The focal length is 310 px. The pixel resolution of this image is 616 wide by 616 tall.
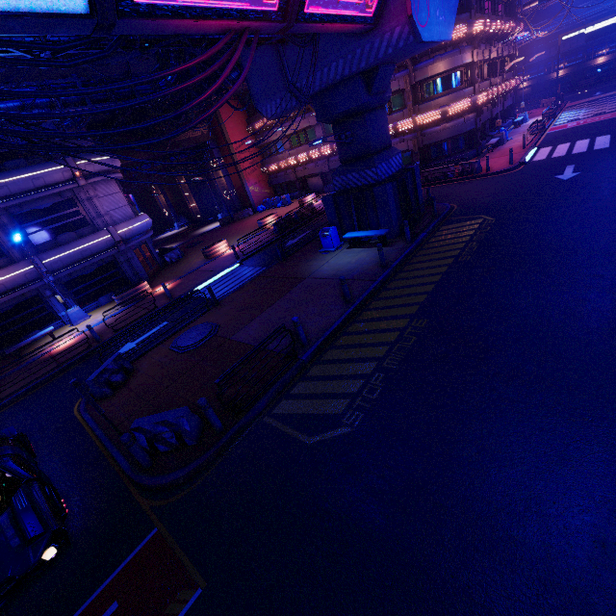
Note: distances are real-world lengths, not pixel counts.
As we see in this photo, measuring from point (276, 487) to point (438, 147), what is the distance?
29907 millimetres

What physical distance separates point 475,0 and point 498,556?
37752 mm

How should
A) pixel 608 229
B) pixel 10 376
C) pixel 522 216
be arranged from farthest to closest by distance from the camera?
pixel 10 376 → pixel 522 216 → pixel 608 229

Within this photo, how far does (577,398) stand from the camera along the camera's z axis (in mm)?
5922

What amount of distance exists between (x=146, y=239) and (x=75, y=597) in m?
25.9

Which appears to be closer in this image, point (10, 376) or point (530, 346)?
point (530, 346)

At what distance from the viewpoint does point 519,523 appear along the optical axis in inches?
180

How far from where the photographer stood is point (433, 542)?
4695mm

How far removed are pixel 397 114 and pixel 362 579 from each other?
31.2 metres

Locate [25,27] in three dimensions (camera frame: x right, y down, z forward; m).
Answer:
(-4.40, -4.37, 4.79)

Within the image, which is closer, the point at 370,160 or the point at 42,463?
the point at 42,463

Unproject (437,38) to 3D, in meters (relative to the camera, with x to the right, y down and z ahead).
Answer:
(5.07, -10.58, 12.07)

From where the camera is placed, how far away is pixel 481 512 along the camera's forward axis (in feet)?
15.9

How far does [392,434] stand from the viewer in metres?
6.49

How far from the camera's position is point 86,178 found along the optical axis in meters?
20.8

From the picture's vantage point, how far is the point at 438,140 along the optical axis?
26.2 m

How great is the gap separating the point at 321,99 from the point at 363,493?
53.5 ft

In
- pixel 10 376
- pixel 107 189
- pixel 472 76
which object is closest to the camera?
pixel 10 376

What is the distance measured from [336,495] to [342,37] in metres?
15.6

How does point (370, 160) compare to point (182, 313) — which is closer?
point (370, 160)

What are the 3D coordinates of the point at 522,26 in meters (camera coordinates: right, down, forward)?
(22.16, -29.14, 31.88)

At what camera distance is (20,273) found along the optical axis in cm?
1848

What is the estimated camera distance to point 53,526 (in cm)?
607
